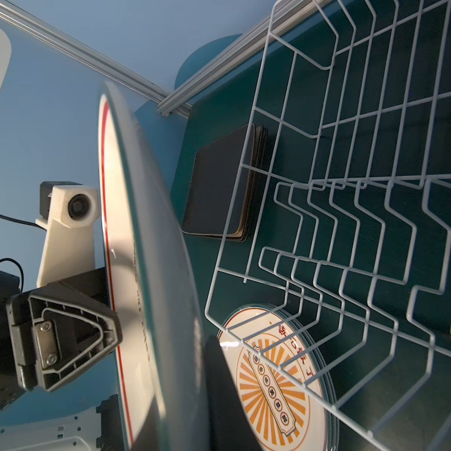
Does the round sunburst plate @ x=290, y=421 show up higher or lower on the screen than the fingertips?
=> Lower.
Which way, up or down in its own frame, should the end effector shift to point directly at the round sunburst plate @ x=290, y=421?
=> Down.
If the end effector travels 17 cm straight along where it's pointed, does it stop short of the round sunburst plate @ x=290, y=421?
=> Nope.
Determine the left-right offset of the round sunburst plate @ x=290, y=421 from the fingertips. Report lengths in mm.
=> 129 mm right.
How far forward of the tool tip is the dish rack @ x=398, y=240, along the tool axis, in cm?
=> 16.1 cm.
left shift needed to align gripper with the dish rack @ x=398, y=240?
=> Nope.
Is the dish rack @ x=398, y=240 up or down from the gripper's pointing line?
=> Down.
